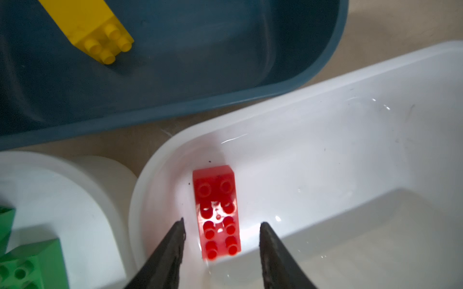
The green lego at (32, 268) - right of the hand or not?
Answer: No.
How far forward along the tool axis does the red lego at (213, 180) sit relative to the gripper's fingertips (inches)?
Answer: Roughly 1.4in.
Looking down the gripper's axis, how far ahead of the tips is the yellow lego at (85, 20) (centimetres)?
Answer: Around 6.3cm to go.
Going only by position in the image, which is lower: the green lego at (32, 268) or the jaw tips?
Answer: The green lego at (32, 268) is lower in the image.
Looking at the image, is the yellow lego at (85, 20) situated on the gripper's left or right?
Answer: Left for the yellow lego at (85, 20).
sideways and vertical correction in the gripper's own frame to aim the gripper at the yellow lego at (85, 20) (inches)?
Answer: Shift 3.4in to the left and 4.1in up.
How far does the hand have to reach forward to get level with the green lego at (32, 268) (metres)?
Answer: Roughly 0.006m.
